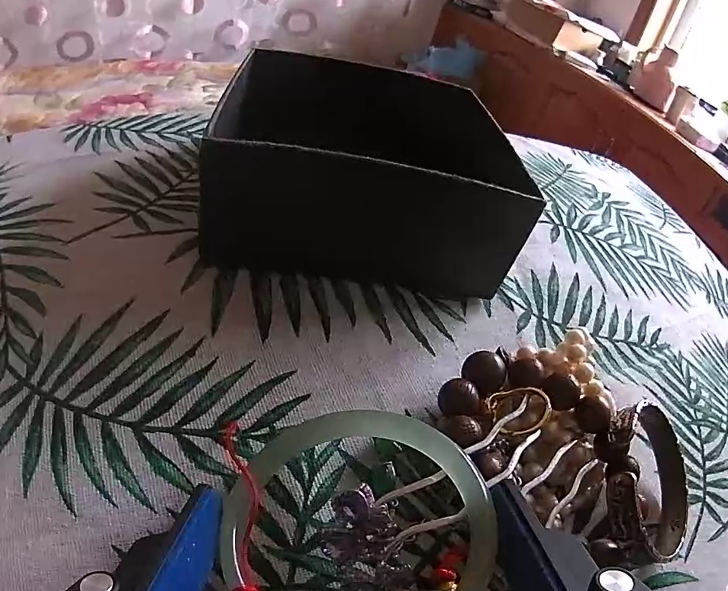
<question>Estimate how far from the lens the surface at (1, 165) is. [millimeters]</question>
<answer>The camera is 211 mm from the surface at (1, 165).</answer>
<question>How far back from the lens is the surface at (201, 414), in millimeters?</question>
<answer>It's roughly 136 mm from the lens.</answer>
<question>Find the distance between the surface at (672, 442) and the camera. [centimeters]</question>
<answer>The camera is 14.7 cm from the surface at (672, 442).</answer>
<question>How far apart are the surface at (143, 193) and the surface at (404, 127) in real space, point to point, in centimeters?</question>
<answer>Somewhere around 14.7 cm.</answer>
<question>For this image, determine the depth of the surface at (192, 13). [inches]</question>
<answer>The surface at (192, 13) sits about 62.1 in away.</answer>
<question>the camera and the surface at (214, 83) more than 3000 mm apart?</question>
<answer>Nope</answer>
